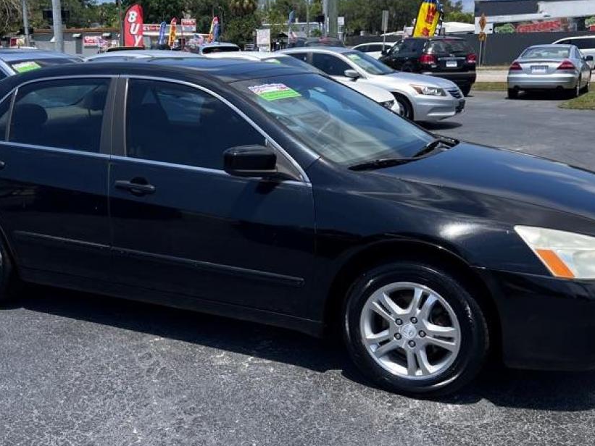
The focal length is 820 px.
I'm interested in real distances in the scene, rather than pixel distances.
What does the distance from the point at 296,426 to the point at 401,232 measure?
1017 mm

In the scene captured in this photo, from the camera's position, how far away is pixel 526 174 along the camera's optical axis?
4.42 m

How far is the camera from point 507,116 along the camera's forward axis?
17.3 meters

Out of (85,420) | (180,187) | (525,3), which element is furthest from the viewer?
(525,3)

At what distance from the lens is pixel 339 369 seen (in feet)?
14.2

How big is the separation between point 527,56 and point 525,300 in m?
19.6

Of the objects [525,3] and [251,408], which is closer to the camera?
[251,408]

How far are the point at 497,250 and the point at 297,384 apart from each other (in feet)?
3.94

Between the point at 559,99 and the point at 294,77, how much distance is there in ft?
59.4

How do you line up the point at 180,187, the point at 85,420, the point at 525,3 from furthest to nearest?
the point at 525,3
the point at 180,187
the point at 85,420

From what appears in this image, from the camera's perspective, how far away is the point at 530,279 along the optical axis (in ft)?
12.1

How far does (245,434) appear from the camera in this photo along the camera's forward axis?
3620mm

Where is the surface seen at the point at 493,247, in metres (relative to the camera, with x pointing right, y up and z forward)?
(0.88, -0.11, 3.74)

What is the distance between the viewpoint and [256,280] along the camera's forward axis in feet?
13.9

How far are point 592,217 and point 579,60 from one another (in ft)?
64.4

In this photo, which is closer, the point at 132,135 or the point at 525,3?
the point at 132,135

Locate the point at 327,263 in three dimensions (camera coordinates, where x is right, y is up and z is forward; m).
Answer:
(0.15, -0.20, 4.06)

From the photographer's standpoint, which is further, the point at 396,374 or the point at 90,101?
the point at 90,101

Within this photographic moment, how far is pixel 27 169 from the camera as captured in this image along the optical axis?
15.9 feet

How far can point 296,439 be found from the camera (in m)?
3.58

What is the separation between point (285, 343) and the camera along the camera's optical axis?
15.4ft

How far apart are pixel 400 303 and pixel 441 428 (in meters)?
0.62

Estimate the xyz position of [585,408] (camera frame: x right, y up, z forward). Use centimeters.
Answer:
(135, -88, 393)
